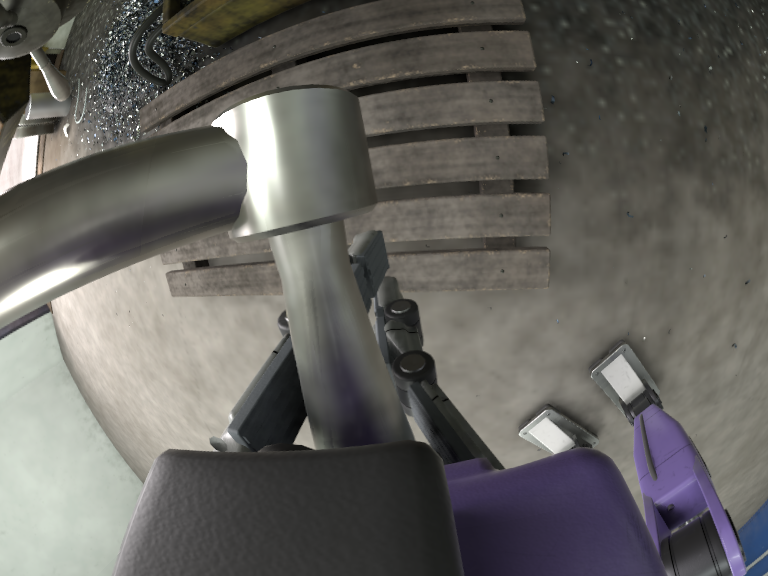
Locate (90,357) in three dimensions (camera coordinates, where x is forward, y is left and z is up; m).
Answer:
(1.155, 1.637, -0.388)

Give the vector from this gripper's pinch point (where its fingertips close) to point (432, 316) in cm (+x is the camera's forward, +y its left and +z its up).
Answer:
(41.2, -9.3, -4.0)

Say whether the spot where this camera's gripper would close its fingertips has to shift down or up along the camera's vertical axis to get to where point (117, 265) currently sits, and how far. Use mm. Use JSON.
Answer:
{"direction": "up", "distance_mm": 16}

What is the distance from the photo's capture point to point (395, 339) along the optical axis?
0.383ft

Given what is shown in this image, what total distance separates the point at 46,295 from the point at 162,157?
2.9cm

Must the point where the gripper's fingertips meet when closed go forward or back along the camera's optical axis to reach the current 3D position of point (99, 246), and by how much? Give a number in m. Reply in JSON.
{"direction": "back", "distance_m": 0.123}

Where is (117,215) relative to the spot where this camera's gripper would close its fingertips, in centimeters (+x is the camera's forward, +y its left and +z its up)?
(-12.3, 3.2, 2.2)

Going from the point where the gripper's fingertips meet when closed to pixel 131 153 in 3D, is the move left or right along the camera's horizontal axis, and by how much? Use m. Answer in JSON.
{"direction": "left", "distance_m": 0.033}

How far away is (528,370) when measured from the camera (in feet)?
1.824

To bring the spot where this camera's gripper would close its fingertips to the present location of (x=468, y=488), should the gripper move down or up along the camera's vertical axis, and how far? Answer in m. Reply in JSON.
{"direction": "down", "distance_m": 0.016}

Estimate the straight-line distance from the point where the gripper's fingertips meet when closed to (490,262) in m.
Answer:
0.328

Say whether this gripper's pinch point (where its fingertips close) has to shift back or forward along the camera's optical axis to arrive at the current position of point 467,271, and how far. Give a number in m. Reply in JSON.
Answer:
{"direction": "forward", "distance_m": 0.296}

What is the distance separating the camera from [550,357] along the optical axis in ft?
1.755

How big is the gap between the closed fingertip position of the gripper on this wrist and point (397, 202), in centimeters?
31.7

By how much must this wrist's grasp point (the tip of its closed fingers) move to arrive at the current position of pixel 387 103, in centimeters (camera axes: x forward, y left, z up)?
(23.5, -0.9, 27.4)

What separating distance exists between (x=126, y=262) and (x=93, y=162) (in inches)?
0.66

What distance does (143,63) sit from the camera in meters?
0.485

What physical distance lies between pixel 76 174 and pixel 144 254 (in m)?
0.017

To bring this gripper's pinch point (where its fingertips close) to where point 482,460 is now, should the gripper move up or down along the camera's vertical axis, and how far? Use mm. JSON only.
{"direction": "down", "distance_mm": 18}

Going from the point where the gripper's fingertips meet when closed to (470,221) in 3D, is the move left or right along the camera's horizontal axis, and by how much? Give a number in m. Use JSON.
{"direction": "right", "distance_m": 0.127}
